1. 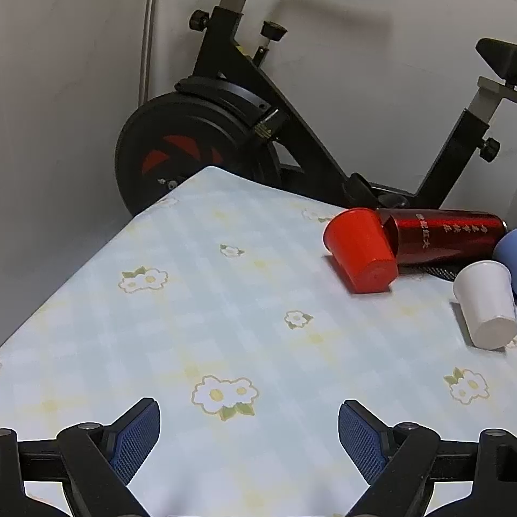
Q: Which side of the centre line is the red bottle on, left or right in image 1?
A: right
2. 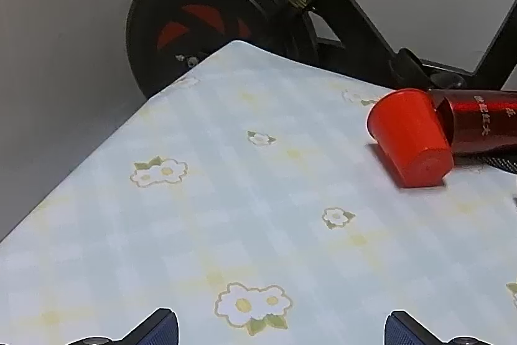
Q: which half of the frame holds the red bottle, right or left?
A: right
